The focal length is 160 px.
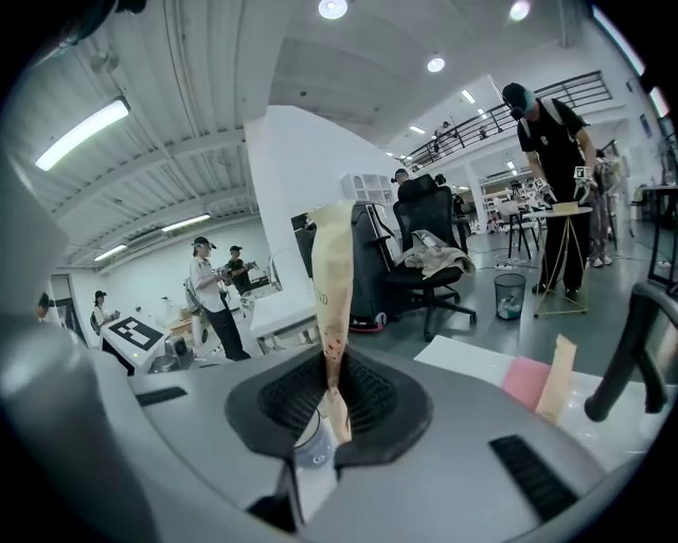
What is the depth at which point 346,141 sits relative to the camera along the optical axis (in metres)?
2.72

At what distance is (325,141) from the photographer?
8.159ft

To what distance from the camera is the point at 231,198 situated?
9.531 ft

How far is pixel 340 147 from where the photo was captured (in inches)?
103.39

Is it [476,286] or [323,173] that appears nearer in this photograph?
[476,286]

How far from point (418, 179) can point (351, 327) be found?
4.494ft

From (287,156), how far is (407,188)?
6.261 feet

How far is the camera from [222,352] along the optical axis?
6.358 ft

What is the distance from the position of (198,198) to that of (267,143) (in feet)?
8.12

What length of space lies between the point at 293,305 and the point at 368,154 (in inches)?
135.72

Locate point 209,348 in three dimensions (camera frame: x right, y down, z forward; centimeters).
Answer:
(-223.0, 139.6, 218.8)

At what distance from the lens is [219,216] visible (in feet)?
11.38

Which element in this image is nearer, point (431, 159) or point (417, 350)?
point (417, 350)

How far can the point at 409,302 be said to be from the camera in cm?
143.5

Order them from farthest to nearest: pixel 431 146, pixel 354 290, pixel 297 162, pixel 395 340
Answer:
pixel 431 146 > pixel 297 162 > pixel 354 290 > pixel 395 340

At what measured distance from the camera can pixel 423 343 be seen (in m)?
0.93

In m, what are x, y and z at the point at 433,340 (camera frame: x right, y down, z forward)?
(0.232, 0.174, 0.332)
